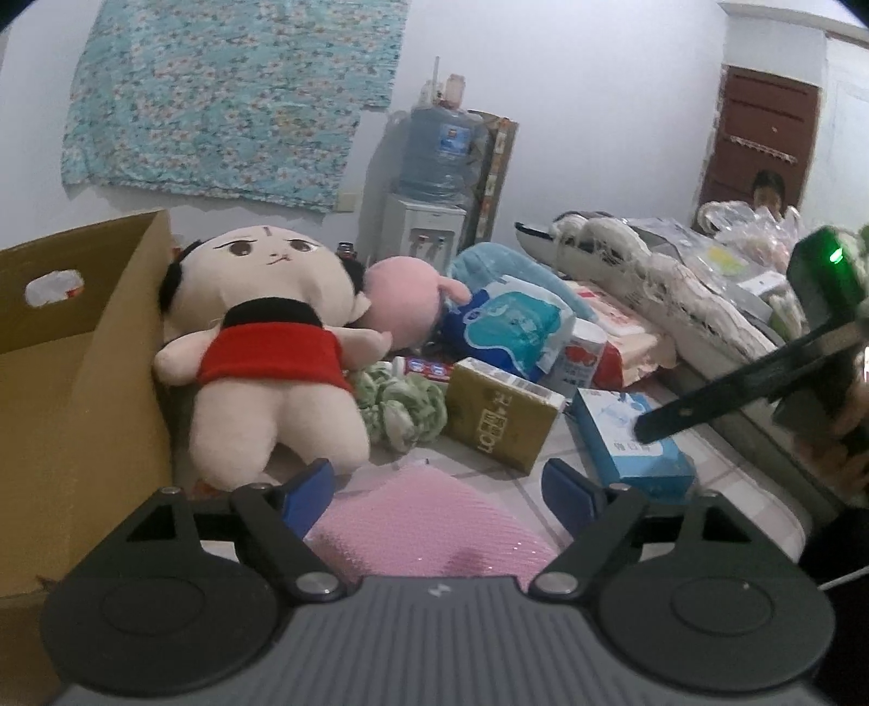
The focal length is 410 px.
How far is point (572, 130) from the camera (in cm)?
166.9
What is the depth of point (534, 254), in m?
0.660
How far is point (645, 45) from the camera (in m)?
1.523
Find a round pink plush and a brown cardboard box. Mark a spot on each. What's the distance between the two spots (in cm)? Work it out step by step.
Round pink plush: at (402, 288), depth ≈ 32.8 cm
Brown cardboard box: at (499, 413), depth ≈ 25.4 cm
Difference in the image plane ≈ 11.6 cm
Depth difference = 32.8 - 25.4 = 7.4 cm
Straight-line distance = sqrt(difference in the image plane^2 + depth difference^2) = sqrt(11.6^2 + 7.4^2) = 13.8 cm
